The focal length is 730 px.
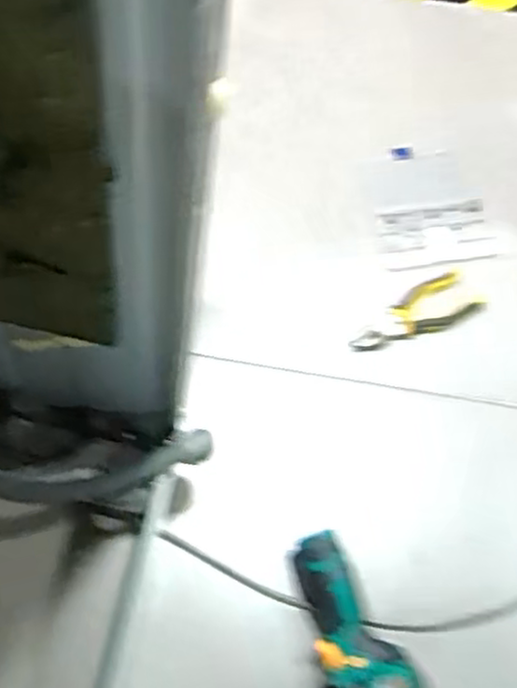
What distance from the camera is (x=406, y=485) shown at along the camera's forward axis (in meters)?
0.96

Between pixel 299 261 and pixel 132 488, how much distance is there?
1.576ft

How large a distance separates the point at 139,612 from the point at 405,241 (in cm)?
63.4

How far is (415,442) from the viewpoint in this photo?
97.0 cm

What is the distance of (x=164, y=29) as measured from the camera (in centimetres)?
36.4

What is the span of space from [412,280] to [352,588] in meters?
0.45

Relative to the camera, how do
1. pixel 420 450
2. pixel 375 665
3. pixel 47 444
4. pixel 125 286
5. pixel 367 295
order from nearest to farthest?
pixel 125 286
pixel 375 665
pixel 47 444
pixel 420 450
pixel 367 295

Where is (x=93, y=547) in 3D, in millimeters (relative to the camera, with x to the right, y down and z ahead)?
(-191, 235, 827)

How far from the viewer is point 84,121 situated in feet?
1.36

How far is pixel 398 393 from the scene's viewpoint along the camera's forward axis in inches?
38.88

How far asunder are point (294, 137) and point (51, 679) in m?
0.87

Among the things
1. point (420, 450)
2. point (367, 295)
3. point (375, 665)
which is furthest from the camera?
point (367, 295)

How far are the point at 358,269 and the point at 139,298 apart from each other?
1.863ft

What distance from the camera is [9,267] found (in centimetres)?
55.9

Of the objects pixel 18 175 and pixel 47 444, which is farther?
pixel 47 444

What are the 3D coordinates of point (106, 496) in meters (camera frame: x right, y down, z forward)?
(-0.179, 0.179, 0.842)

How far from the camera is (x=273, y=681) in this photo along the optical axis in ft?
2.58

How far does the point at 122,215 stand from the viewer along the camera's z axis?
509 mm

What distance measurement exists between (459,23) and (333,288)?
0.59 meters

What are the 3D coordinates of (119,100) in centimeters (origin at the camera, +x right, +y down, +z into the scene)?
(-8.0, -14.0, 41.5)

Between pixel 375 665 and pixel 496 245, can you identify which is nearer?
pixel 375 665

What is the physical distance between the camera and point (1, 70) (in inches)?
15.40

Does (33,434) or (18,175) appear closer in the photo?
(18,175)
